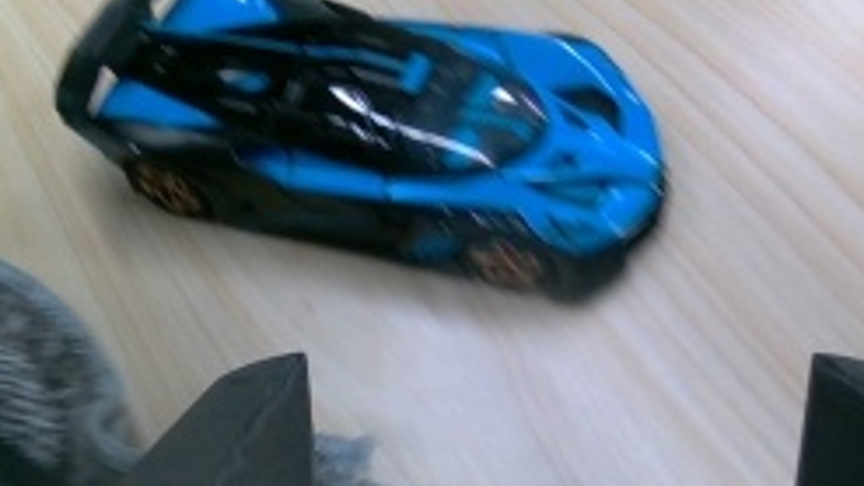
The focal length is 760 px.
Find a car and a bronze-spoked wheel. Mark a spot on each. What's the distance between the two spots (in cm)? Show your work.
Car: pixel (438, 145), depth ≈ 18.1 cm
Bronze-spoked wheel: pixel (162, 183), depth ≈ 19.6 cm
Difference across the image ≈ 7.3 cm
Depth difference = 19.6 - 18.1 = 1.5 cm
Total distance = √(difference across the image² + depth difference²) = √(7.3² + 1.5²) = 7.5 cm
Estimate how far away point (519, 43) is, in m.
0.197
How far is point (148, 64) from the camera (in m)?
0.193
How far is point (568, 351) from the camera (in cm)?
18.2
